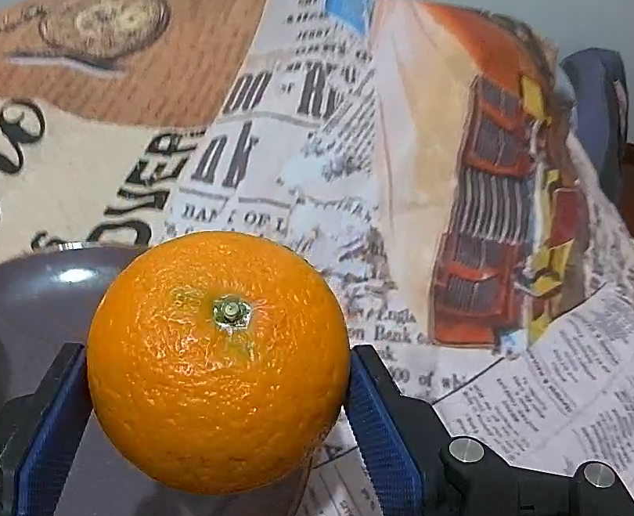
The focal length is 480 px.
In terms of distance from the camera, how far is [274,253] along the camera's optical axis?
11.7 centimetres

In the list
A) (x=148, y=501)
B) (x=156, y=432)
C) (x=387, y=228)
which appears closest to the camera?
(x=156, y=432)

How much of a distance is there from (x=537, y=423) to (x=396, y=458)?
14.7 cm

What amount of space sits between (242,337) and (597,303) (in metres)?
0.24

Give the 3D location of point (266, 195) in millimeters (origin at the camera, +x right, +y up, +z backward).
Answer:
(-30, 37, -286)

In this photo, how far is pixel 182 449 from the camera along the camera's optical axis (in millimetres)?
89

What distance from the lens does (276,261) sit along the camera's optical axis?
11.4 cm

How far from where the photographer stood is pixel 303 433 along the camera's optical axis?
3.94 inches

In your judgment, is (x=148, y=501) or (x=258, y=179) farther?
(x=258, y=179)

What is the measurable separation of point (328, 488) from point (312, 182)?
0.18 meters

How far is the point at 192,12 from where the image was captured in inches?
16.80

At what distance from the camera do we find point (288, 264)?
0.379 ft

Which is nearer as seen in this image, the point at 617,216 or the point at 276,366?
the point at 276,366

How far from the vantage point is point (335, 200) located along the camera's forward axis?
0.926 feet

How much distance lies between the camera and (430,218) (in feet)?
0.91

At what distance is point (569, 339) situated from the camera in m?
0.23

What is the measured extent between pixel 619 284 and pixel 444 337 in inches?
5.57

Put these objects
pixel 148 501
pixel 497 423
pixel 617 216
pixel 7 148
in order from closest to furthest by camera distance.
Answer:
pixel 148 501, pixel 497 423, pixel 7 148, pixel 617 216

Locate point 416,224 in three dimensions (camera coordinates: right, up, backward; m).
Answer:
(0.057, 0.019, -0.272)

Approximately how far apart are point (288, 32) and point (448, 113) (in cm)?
17.7

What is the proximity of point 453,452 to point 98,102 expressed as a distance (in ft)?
1.22

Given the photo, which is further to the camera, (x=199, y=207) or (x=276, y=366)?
(x=199, y=207)

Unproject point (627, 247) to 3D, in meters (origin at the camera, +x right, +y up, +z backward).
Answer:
(0.232, 0.005, -0.304)
